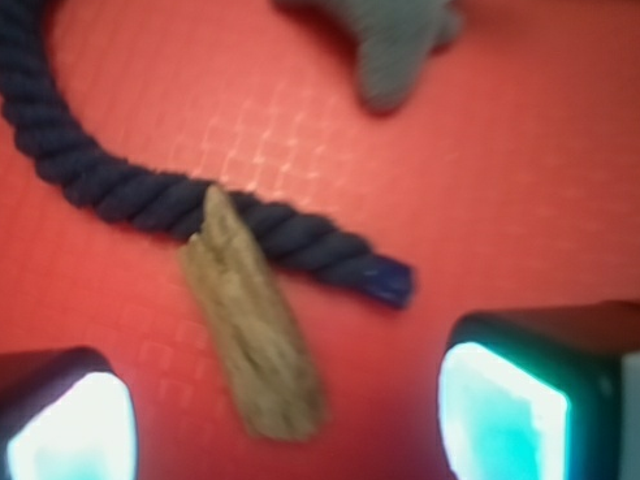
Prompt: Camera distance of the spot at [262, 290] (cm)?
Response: 9.9 cm

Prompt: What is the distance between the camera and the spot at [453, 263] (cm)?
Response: 12.7 cm

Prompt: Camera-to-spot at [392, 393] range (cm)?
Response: 12.0 cm

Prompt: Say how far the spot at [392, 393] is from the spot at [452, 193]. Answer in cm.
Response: 6.0 cm

